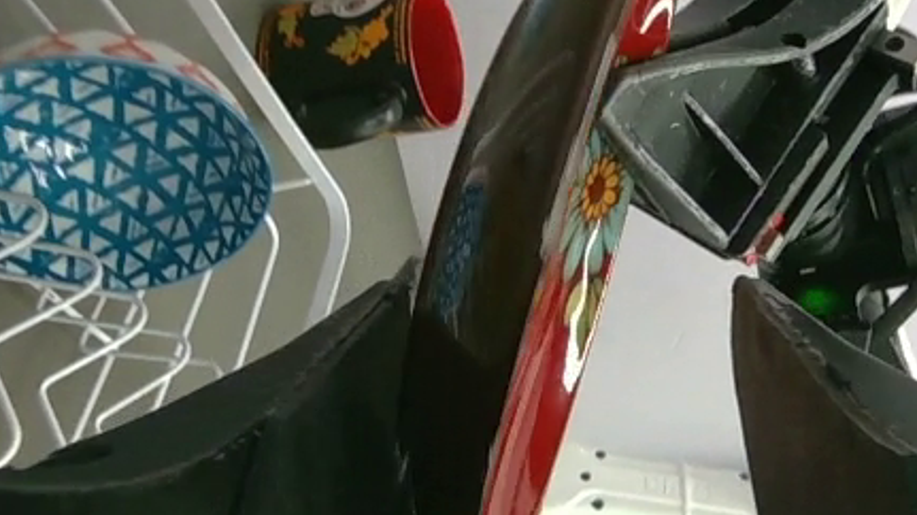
<question>If a perception system reported the mug's side relative to the gripper in the camera view with left and right swapped by a bug, which side would it report, right or left?</question>
<answer>Right.</answer>
<question>With pixel x increasing to the right, is the image centre's x minus the bowl at <94, 156>'s x-coordinate negative or positive?</question>
<answer>Positive.</answer>
